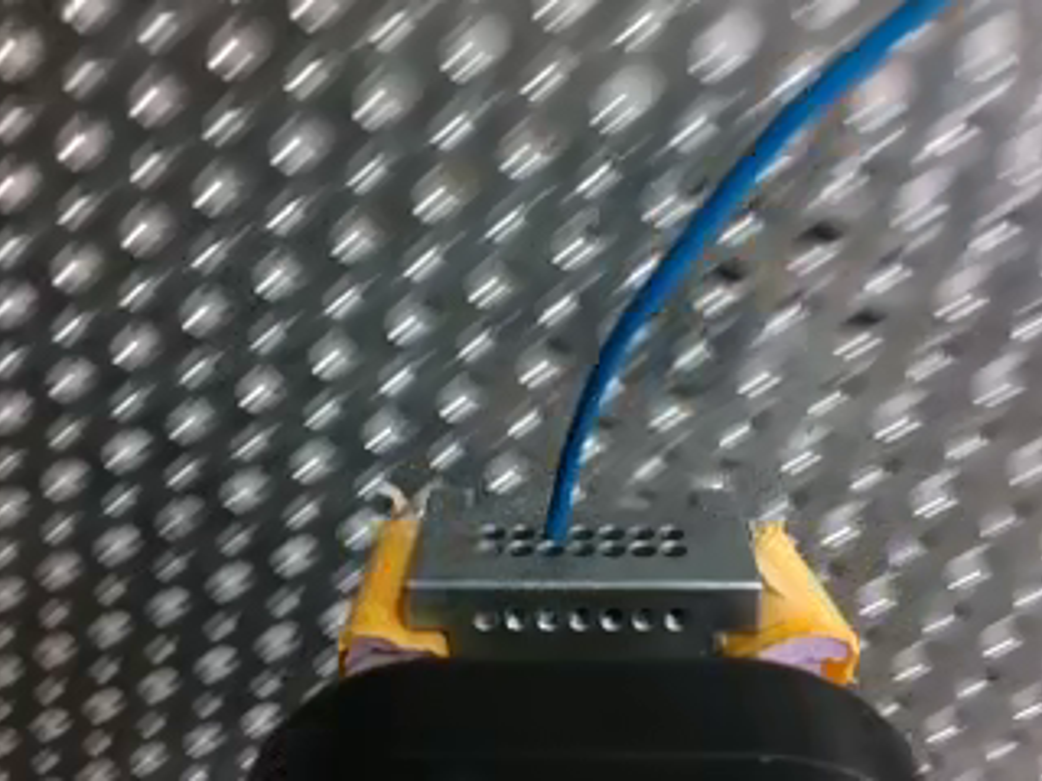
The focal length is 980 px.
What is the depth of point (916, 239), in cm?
18.1
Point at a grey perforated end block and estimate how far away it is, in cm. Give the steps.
Pixel: (649, 584)
Endpoints: (411, 574), (757, 574)
Size in pixels = 757 - 411 = 346 px
True size ≈ 3.9 cm
Depth = focal length · true size / size in pixels = 980 · 3.9 / 346 = 11.0 cm
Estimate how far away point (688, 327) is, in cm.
19.5
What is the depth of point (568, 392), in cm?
20.4
